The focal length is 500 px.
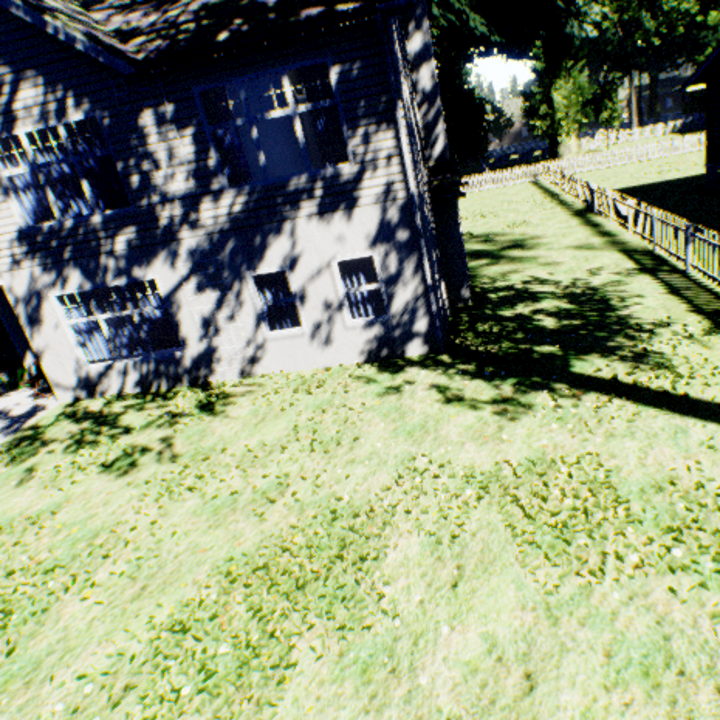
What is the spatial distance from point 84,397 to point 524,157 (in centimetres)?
5471

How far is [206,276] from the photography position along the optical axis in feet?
38.0

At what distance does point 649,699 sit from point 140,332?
483 inches

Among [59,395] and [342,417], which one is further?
[59,395]

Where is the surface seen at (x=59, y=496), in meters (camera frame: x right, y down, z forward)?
(-5.16, 2.33, 9.49)

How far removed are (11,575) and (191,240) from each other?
22.2 ft

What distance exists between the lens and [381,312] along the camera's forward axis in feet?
38.0

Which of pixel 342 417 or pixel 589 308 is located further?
pixel 589 308

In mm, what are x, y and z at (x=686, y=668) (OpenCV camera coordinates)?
(2786, 2607, 4127)

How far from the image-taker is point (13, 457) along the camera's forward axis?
11376mm

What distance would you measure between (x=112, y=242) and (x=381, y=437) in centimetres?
780

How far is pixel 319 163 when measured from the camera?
19612 millimetres

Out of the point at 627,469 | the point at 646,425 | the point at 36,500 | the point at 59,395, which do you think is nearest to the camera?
the point at 627,469

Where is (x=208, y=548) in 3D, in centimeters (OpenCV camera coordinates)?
(-199, 252, 717)

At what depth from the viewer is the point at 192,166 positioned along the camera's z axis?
10564mm

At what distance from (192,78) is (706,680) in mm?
11773

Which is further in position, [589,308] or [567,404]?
[589,308]

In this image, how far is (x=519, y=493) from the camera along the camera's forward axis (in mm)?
6515

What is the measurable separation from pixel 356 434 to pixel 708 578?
5485 millimetres

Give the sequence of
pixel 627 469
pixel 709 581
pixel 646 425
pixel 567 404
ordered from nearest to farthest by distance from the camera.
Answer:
1. pixel 709 581
2. pixel 627 469
3. pixel 646 425
4. pixel 567 404

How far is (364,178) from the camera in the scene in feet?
32.6

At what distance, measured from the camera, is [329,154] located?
403 inches

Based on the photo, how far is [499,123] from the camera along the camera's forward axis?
73.8 m
